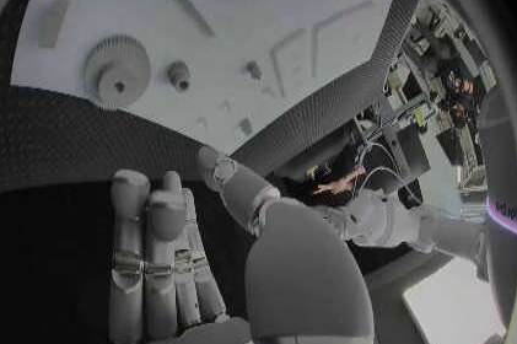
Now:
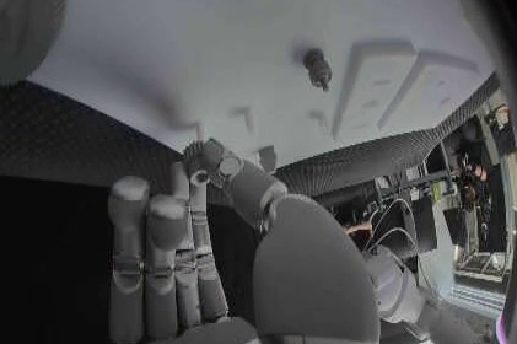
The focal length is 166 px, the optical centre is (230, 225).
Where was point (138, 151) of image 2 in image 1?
[168, 145]
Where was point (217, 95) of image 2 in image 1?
[210, 100]
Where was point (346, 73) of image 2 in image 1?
[272, 62]
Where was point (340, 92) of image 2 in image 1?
[274, 72]
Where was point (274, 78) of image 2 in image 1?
[235, 82]
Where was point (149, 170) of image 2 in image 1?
[173, 158]
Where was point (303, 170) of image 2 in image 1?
[277, 129]
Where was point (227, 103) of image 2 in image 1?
[215, 102]
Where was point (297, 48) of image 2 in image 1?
[241, 66]
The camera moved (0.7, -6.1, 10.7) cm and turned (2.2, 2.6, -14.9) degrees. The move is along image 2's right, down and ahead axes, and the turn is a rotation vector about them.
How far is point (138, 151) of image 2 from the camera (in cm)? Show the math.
In image 1: (168, 145)
Lens distortion: too large to triangulate
Depth by eye ≈ 14.3 cm
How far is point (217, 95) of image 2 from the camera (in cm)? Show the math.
In image 1: (210, 100)
Lens distortion: too large to triangulate
Depth by eye ≈ 10.0 cm
